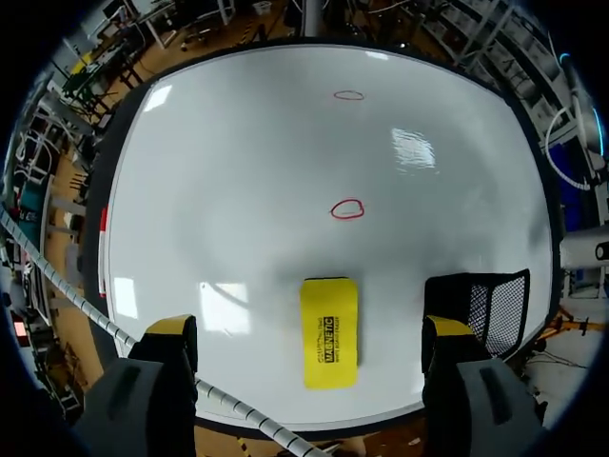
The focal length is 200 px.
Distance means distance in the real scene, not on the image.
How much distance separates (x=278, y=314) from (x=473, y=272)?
0.240 metres

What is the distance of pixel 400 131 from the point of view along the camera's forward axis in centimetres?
21.3

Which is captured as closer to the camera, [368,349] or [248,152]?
[368,349]

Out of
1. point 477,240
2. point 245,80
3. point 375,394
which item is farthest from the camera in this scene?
point 245,80

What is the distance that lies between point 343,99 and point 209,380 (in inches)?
15.35

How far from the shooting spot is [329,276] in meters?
0.189

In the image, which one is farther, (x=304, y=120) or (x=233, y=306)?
(x=304, y=120)

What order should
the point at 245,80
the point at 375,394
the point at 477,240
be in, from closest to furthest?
the point at 375,394
the point at 477,240
the point at 245,80

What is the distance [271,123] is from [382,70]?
0.210 meters

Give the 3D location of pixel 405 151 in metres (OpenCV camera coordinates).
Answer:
(0.117, -0.098, 0.209)

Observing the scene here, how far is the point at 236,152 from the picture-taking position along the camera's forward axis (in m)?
0.207

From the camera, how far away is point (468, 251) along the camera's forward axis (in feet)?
0.631

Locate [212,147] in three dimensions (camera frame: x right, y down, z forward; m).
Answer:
(-0.118, -0.105, 0.209)

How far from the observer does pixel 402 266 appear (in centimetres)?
19.0

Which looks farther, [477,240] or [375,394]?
[477,240]

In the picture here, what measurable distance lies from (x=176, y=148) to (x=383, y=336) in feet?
1.121

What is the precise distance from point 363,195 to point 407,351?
0.181m

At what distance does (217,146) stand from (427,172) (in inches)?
10.11

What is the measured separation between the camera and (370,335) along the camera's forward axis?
18.0 centimetres

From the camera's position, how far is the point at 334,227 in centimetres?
19.6

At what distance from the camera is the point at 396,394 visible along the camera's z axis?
167 millimetres

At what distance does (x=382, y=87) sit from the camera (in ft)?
0.736

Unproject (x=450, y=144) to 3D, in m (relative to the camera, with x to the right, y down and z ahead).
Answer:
(0.201, -0.126, 0.213)
